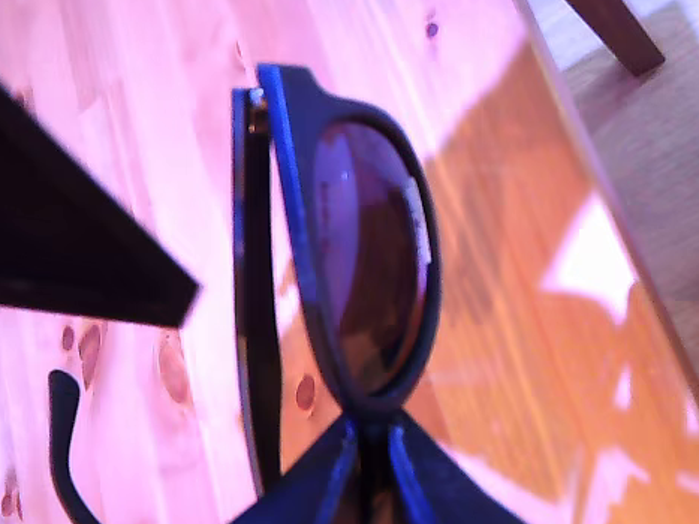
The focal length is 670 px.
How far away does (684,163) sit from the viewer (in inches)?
35.08

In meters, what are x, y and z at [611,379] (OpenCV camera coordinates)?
(0.088, 0.039, 0.226)

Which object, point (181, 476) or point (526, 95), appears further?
point (181, 476)

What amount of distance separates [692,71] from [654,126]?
8.0 cm

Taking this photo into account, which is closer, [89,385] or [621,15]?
[89,385]

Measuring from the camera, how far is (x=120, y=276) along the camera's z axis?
125 mm

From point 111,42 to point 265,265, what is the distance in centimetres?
35.2

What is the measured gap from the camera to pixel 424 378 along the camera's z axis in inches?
10.62

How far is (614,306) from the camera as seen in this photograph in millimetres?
228

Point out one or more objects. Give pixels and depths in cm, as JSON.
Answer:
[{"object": "sunglasses", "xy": [371, 262], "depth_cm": 12.7}]

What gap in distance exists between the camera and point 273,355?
130mm

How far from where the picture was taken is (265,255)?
13.2 centimetres

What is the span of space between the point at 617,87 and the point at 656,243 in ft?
0.736

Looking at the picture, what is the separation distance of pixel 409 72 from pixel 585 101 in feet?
2.534

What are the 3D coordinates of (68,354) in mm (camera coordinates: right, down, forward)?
(-178, 58, 427)

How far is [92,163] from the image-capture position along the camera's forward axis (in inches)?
16.90

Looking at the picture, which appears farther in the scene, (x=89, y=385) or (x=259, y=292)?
(x=89, y=385)

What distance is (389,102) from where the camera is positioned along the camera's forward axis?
11.52 inches
